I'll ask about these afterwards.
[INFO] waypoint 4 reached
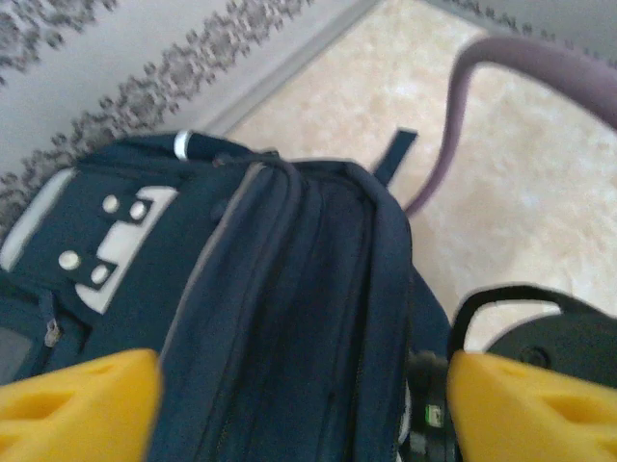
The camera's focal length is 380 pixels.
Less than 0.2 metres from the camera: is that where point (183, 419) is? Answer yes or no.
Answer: yes
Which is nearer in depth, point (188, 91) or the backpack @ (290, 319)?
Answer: the backpack @ (290, 319)
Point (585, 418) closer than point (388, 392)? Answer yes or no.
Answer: yes
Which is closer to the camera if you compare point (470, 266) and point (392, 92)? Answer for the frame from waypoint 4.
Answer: point (470, 266)
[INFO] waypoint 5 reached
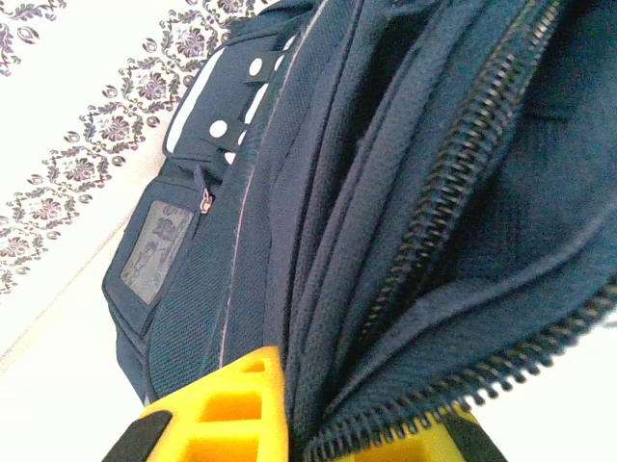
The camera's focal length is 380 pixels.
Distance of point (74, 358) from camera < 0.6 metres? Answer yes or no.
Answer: yes
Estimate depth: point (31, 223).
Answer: 0.410 metres
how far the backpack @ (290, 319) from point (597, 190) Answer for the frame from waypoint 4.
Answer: 0.387 metres
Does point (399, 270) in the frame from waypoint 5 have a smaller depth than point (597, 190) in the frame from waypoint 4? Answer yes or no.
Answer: yes
